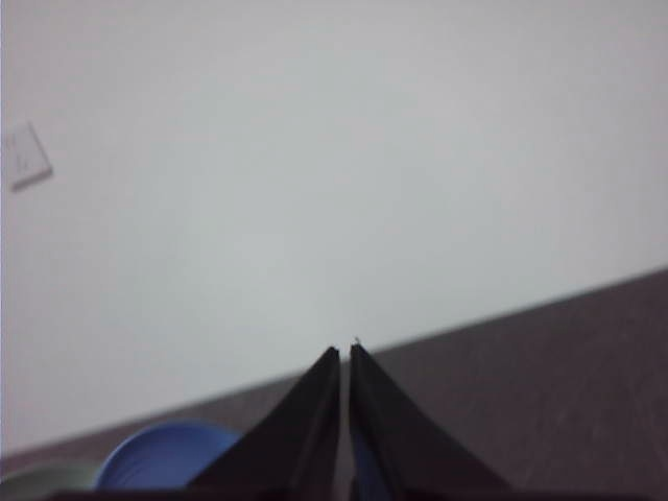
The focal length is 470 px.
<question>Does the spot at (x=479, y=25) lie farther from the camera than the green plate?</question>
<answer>yes</answer>
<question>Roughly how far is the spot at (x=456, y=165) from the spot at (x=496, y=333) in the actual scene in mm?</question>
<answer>261 mm</answer>
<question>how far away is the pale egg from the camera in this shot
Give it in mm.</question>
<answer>I'd need a view that shows the pale egg, and this one doesn't.</answer>
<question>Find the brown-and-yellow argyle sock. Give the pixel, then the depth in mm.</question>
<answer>No brown-and-yellow argyle sock in view, so I can't say.</answer>
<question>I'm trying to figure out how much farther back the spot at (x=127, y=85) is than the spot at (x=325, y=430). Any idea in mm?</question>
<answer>668 mm</answer>
